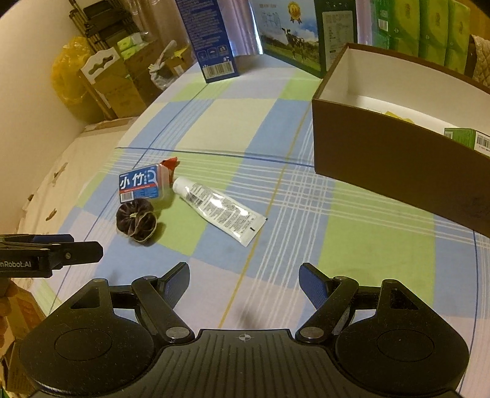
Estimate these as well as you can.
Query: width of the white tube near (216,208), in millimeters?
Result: approx. 42 millimeters
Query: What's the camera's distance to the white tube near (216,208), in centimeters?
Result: approx. 29.9 centimeters
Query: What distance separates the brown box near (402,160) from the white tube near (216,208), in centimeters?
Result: approx. 23.4 centimeters
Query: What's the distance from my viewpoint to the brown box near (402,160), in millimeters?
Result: approx. 202 millimeters
